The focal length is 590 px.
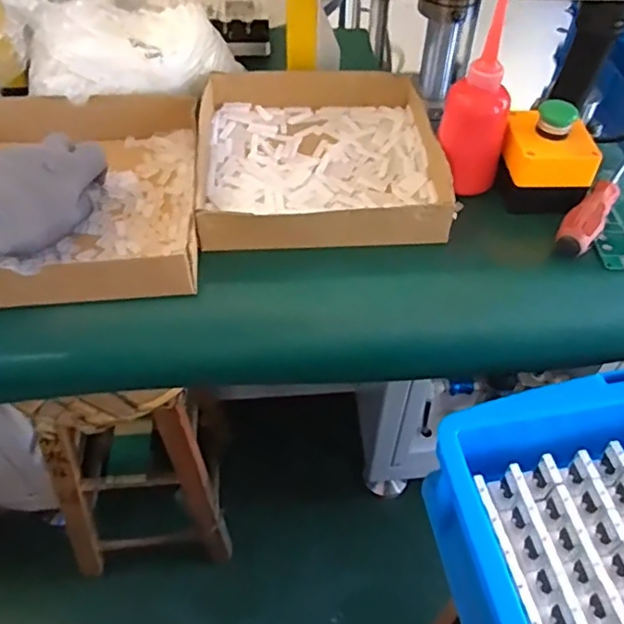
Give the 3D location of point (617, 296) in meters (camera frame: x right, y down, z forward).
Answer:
(0.270, -0.014, 0.504)

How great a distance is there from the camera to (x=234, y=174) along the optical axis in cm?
56.2

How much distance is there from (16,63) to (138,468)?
0.661 metres

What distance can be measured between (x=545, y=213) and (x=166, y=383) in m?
0.379

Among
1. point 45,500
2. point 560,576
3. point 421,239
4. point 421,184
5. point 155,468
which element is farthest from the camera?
point 45,500

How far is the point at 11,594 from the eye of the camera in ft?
3.875

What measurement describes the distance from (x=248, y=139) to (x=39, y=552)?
1.008 m

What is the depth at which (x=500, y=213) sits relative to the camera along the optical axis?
1.797ft

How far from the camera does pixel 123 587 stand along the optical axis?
1198mm

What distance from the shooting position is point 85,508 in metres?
0.989

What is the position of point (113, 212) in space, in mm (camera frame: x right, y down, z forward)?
(-173, -88, 530)

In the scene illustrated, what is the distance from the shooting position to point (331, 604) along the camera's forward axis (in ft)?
3.832

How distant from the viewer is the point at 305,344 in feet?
1.703

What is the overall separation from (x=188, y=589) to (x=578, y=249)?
1025 millimetres

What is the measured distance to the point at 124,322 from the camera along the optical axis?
0.488m

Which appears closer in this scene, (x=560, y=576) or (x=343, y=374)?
(x=560, y=576)

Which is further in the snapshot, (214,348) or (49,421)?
(49,421)

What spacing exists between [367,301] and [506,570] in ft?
0.767

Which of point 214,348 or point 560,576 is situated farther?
point 214,348

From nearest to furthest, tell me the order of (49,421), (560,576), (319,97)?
(560,576)
(319,97)
(49,421)

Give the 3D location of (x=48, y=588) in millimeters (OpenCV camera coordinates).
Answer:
(-506, 533, 1194)

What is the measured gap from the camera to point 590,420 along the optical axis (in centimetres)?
49.1

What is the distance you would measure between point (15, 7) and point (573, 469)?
650 mm
